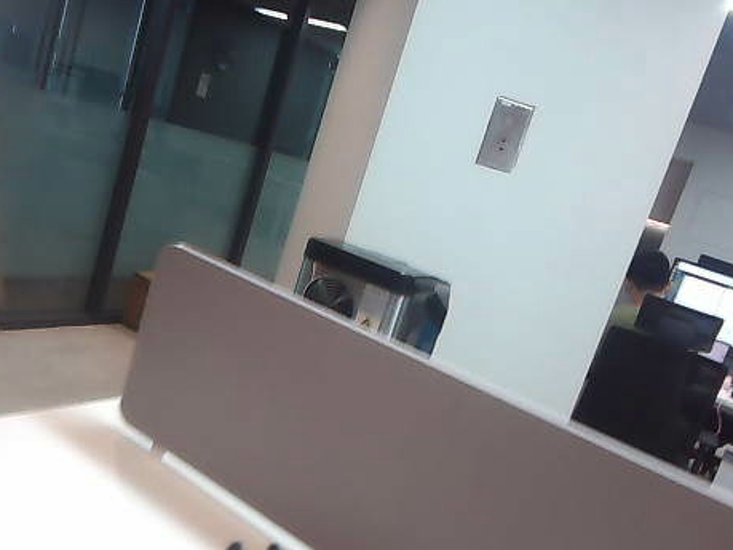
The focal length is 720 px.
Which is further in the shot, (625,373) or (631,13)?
(625,373)

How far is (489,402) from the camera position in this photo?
857mm

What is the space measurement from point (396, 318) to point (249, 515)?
0.540 metres

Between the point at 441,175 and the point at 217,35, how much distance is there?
188.0cm

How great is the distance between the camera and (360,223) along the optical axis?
2.774 meters

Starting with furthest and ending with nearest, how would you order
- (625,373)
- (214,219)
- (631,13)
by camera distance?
(214,219) > (625,373) > (631,13)

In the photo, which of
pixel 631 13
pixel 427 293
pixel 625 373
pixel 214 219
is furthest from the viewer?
pixel 214 219

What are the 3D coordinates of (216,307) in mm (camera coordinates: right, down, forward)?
(-226, 49, 1081)

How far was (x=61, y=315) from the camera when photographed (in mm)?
3746

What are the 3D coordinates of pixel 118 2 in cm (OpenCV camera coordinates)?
(-119.5, -131.4, 348.8)

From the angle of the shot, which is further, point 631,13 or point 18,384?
point 18,384

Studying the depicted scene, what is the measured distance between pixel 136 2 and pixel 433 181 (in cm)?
191.7

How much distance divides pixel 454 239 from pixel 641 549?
1939mm

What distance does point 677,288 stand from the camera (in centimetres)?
380.1

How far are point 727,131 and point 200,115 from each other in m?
3.399

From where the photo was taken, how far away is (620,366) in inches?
114.96

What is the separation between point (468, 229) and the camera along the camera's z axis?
2.653 m

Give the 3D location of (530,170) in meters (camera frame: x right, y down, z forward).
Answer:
(0.569, -0.363, 2.575)

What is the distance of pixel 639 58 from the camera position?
8.016ft

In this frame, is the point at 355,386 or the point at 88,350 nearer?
the point at 355,386

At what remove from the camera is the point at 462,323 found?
2.685 metres

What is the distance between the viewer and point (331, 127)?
3.266m

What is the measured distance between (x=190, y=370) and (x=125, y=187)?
292.5cm
